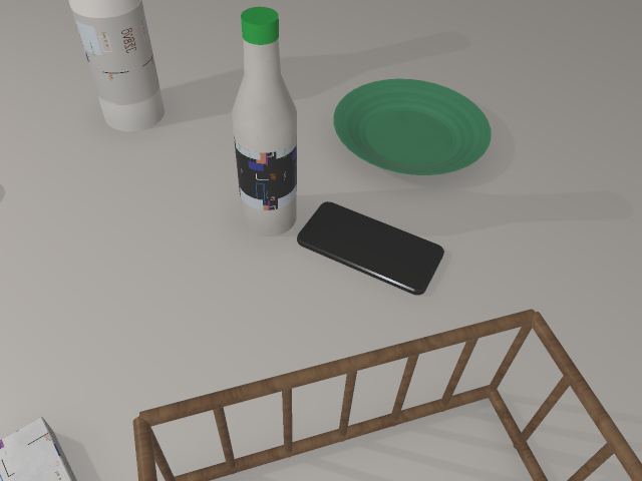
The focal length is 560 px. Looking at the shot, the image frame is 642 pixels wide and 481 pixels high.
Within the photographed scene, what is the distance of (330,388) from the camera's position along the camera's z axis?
488 mm

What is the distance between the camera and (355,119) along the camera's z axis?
728 millimetres

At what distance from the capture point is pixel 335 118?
2.311 ft

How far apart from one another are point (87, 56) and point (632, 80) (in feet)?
2.467

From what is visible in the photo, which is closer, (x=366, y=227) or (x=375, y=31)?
(x=366, y=227)

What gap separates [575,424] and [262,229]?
344 mm

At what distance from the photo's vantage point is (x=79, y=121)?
72.2 cm

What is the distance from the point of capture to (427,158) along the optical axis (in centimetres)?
69.1

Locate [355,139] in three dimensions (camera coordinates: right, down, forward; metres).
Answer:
(0.043, -0.125, 0.699)

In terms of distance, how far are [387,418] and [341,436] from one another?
4.1 cm

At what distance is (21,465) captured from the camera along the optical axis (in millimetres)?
407

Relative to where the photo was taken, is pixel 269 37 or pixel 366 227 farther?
pixel 366 227

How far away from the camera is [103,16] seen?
0.599 metres

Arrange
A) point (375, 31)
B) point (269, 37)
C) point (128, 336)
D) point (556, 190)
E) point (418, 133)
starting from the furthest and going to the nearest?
point (375, 31)
point (418, 133)
point (556, 190)
point (128, 336)
point (269, 37)

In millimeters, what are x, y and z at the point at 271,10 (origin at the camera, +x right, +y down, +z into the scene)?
(-40, -186, 456)

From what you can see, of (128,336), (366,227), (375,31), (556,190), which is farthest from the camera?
(375,31)

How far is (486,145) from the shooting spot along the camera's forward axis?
2.228 feet

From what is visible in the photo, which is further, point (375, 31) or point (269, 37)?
point (375, 31)

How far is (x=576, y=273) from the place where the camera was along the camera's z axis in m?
0.584

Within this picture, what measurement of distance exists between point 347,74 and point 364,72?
0.085ft

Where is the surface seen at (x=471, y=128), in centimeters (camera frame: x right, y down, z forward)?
(19.2, -14.2, 71.6)

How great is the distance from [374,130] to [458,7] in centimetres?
39.3

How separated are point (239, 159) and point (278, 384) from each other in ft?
0.840
